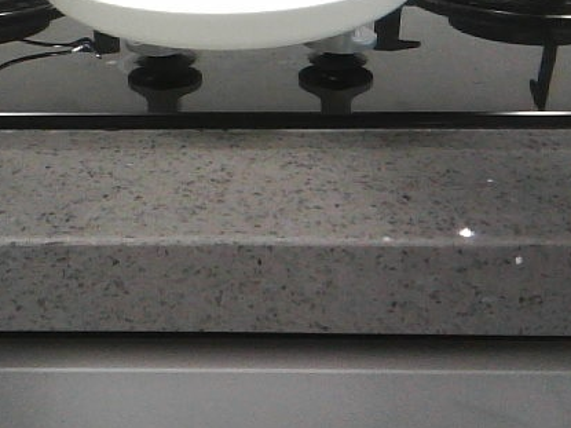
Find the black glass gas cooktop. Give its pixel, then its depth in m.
(447, 84), 0.486 m
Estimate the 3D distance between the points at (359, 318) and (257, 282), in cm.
4.0
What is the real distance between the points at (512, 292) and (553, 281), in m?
0.01
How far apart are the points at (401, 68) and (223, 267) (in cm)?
31.2
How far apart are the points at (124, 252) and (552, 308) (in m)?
0.15
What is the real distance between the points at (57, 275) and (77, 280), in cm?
0.7
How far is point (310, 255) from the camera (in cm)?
23.2
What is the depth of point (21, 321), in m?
0.24
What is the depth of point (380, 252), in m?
0.23
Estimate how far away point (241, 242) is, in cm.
23.2
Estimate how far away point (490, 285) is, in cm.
23.5
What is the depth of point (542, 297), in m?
0.24
